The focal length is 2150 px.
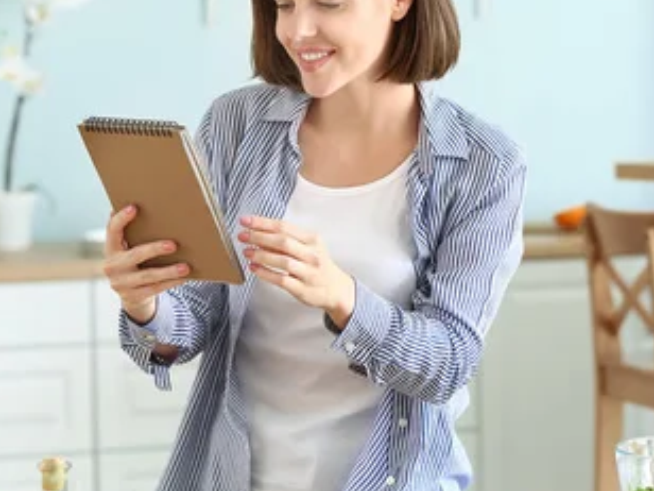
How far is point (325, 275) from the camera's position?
2.26 meters

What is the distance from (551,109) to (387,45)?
3011 millimetres

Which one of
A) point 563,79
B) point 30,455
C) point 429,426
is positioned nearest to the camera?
point 429,426

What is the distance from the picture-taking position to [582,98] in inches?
218

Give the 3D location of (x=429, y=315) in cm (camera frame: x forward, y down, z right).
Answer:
(242, 8, 12)

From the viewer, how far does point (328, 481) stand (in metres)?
2.47

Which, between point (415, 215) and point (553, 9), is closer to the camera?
point (415, 215)

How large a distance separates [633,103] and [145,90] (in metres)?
1.28

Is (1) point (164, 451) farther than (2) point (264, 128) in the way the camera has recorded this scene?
Yes

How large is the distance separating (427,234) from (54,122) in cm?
280

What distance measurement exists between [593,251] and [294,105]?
1996 mm

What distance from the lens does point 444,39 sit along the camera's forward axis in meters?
2.52

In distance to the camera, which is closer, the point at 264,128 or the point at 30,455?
the point at 264,128

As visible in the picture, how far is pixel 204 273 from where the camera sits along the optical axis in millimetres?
2239

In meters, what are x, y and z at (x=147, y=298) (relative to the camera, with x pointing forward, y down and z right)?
(2.35, 0.06, -0.20)

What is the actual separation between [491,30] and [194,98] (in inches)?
31.0

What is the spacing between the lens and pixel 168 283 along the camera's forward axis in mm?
2277

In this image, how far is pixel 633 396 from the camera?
438 cm

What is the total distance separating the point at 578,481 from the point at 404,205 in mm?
2674

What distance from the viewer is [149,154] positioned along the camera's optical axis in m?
2.17

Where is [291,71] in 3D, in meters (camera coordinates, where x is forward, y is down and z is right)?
(2.57, -0.21, -0.04)

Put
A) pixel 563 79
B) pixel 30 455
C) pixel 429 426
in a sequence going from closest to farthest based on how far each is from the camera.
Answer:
pixel 429 426 < pixel 30 455 < pixel 563 79

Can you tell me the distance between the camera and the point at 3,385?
4.64 m
